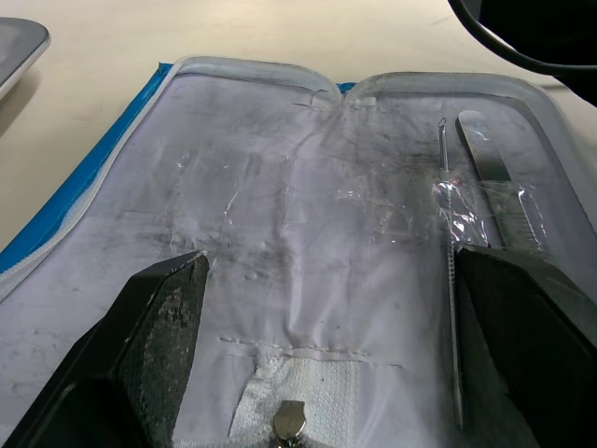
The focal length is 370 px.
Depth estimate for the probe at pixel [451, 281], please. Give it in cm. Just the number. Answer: 10
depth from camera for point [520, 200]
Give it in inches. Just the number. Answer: 5
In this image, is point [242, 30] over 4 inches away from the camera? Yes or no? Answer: Yes
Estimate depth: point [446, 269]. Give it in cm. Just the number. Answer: 10
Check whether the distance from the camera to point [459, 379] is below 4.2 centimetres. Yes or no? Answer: No
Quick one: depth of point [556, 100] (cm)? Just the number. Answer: 17
